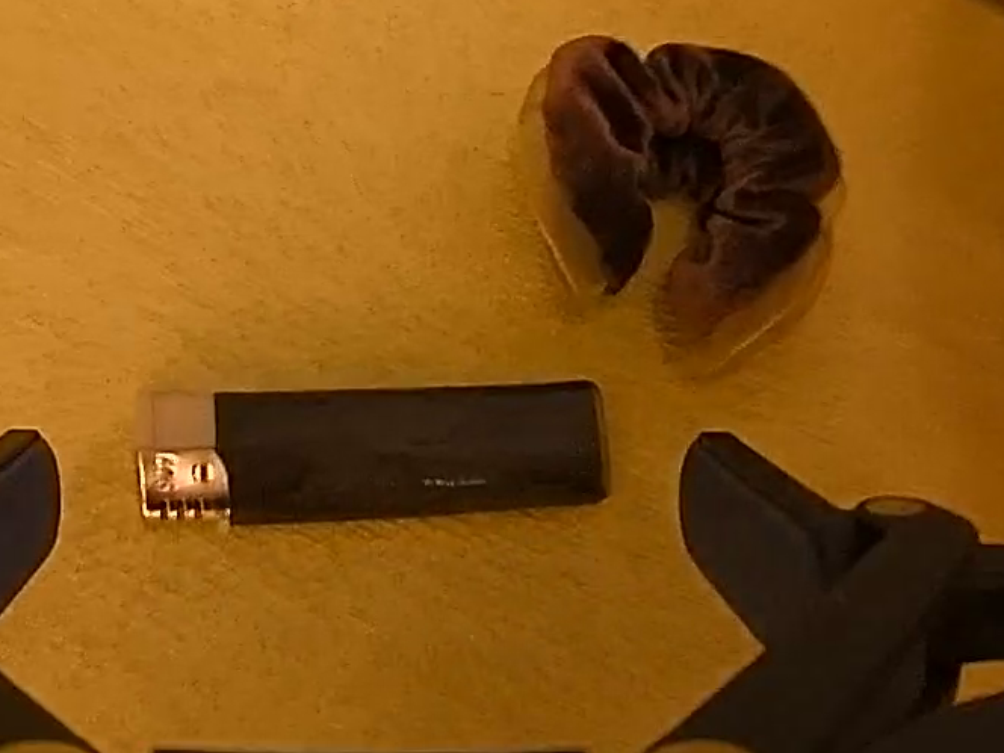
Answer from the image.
If detections are sorted by top-left-origin y in ascending order, which comes first, the black lighter or the dark scrunchie?
Answer: The dark scrunchie
If the dark scrunchie got shoved toward the black lighter, would it move to the right from the camera's view?
Answer: No
If this photo were flipped left-to-right, would the dark scrunchie appear to the left or right of the black lighter?
Answer: Left
